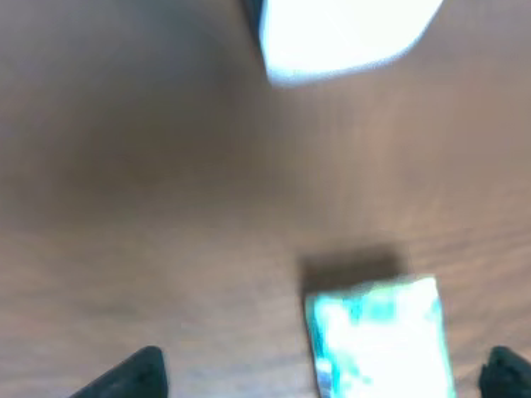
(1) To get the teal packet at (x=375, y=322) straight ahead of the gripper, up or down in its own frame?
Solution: Go down.
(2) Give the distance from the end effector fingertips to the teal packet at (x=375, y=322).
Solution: The teal packet is 9.5 centimeters away.
